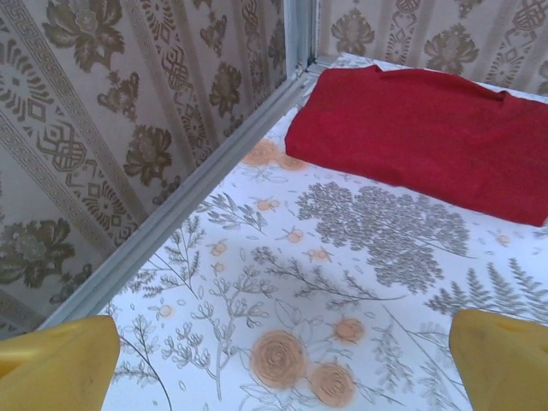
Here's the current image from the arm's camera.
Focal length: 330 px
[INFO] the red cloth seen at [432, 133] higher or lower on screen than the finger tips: higher
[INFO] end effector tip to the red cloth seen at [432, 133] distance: 30 centimetres
